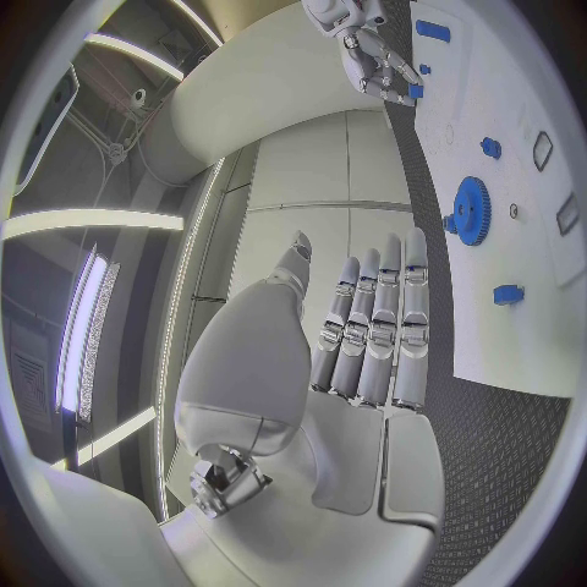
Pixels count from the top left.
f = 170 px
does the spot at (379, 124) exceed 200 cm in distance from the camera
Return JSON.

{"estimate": false}

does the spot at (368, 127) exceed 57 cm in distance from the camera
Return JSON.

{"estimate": true}

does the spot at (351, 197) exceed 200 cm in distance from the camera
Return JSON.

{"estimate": false}

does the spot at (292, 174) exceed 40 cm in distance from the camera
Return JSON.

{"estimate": true}

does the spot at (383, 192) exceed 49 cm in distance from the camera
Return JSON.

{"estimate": true}

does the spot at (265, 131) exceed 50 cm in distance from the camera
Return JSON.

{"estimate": true}

